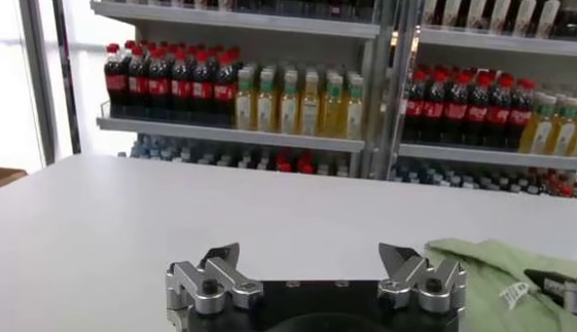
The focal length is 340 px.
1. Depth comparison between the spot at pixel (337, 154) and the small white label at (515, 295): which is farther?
The spot at pixel (337, 154)
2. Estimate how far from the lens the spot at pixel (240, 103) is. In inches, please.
43.9 in
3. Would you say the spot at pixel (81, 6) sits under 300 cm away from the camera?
Yes
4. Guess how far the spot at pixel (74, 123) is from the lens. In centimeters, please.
105.1 cm
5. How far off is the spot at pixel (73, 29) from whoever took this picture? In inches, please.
40.1 in
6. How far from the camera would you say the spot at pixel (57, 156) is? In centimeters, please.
192.1 cm
